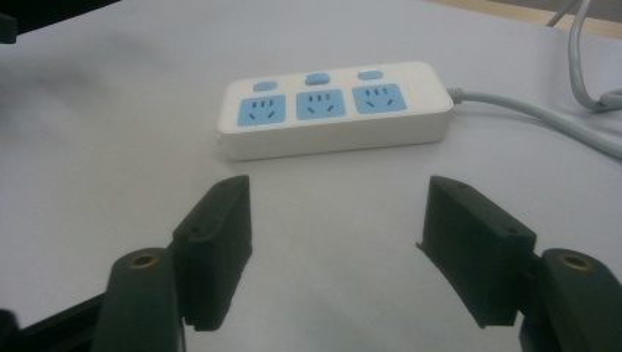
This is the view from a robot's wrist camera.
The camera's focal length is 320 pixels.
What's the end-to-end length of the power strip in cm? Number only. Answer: 16.6
